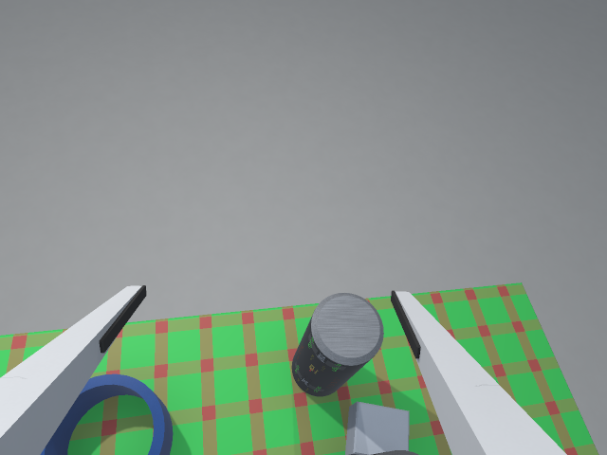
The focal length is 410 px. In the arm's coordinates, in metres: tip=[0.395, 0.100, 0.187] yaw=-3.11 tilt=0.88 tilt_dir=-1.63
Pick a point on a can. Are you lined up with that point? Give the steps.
Can: pixel (337, 343)
Spot straight below the gripper: (251, 398)
Offset right in the picture ≈ 0.054 m
Offset up in the picture ≈ 0.016 m
Picture right, in the arm's axes = (cos(yaw), sin(yaw)) = (cos(-3.11), sin(-3.11)) = (-1.000, -0.032)
Picture up, in the arm's axes = (-sin(yaw), cos(yaw)) = (0.032, -1.000)
Move = offset right × picture right + offset up × picture up = 0.054 × (-1.000, -0.032) + 0.016 × (0.032, -1.000) = (-0.053, -0.018) m
New position = tip + move = (0.395, 0.100) + (-0.053, -0.018) = (0.342, 0.082) m
Distance to move = √((-0.053)² + (-0.018)²) = 0.056 m
Lined up (within 0.02 m)? 0.056 ≥ 0.02, so no
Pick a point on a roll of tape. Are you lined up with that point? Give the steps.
Roll of tape: pixel (102, 392)
Spot straight below the gripper: (251, 398)
Offset right in the picture ≈ -0.125 m
Offset up in the picture ≈ -0.002 m
Picture right, in the arm's axes = (cos(yaw), sin(yaw)) = (cos(-3.11), sin(-3.11)) = (-1.000, -0.032)
Picture up, in the arm's axes = (-sin(yaw), cos(yaw)) = (0.032, -1.000)
Move = offset right × picture right + offset up × picture up = -0.125 × (-1.000, -0.032) + (-0.002) × (0.032, -1.000) = (0.125, 0.006) m
New position = tip + move = (0.395, 0.100) + (0.125, 0.006) = (0.520, 0.106) m
Distance to move = √(0.125² + 0.006²) = 0.125 m
Lined up (within 0.02 m)? 0.125 ≥ 0.02, so no
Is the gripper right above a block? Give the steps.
Block: pixel (376, 429)
Spot straight below the gripper: (251, 398)
Offset right in the picture ≈ 0.106 m
Offset up in the picture ≈ -0.026 m
Picture right, in the arm's axes = (cos(yaw), sin(yaw)) = (cos(-3.11), sin(-3.11)) = (-1.000, -0.032)
Picture up, in the arm's axes = (-sin(yaw), cos(yaw)) = (0.032, -1.000)
Move = offset right × picture right + offset up × picture up = 0.106 × (-1.000, -0.032) + (-0.026) × (0.032, -1.000) = (-0.107, 0.023) m
New position = tip + move = (0.395, 0.100) + (-0.107, 0.023) = (0.288, 0.123) m
Distance to move = √((-0.107)² + 0.023²) = 0.109 m
Lined up (within 0.02 m)? 0.109 ≥ 0.02, so no
